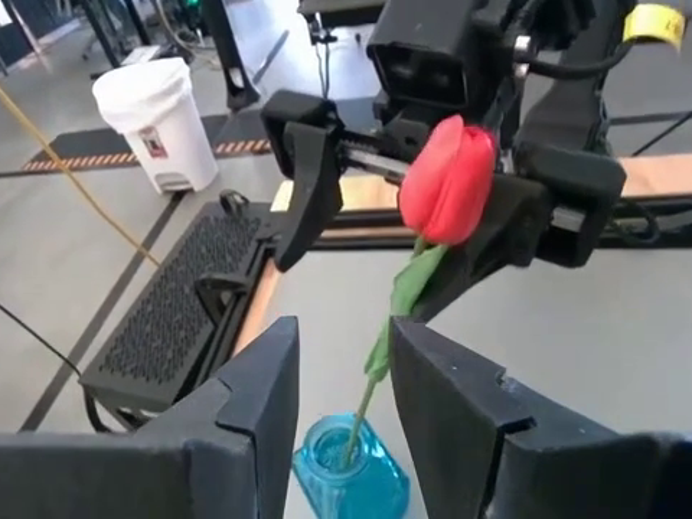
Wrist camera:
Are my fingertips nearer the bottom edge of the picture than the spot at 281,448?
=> no
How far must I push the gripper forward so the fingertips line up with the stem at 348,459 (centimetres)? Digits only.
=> 14.5
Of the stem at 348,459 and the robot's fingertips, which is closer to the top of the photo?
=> the robot's fingertips
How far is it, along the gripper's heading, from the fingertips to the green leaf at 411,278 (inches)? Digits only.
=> 3.3
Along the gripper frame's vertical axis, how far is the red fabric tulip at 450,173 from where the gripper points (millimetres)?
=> up: 30
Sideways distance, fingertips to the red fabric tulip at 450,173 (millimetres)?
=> right: 41
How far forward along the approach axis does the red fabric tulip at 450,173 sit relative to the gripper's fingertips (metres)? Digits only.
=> 0.067
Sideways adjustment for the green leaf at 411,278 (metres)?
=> right: 0.035
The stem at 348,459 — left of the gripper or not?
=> no
